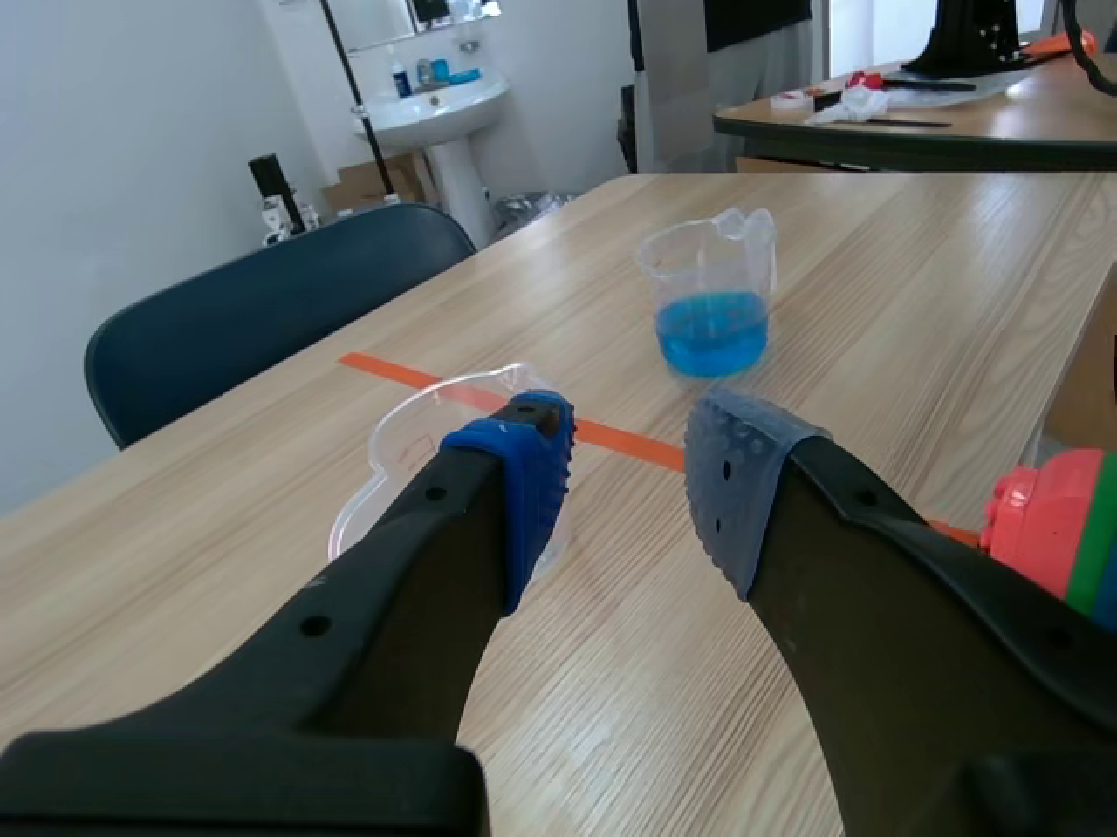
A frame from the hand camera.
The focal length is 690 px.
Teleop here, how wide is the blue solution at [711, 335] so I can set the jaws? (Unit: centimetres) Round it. 7 cm
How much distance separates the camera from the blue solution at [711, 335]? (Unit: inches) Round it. 18 in
